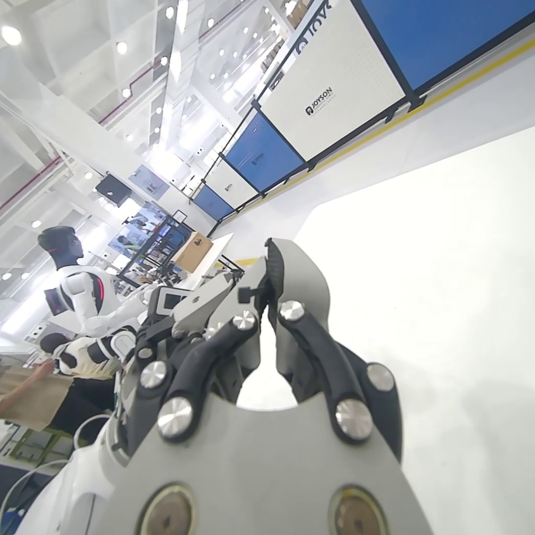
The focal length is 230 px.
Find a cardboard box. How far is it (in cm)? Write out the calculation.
Pixel: (190, 255)
Edges: (180, 268), (204, 235)
Size in the image = √((204 − 180)² + (268 − 235)²) = 41 px
Physical size ≈ 31.9 cm
Depth = focal length × physical size / size in the image = 230 × 31.9 / 41 = 179.0 cm
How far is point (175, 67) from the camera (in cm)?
421.2
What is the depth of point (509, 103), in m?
1.31
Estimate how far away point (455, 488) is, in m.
0.18
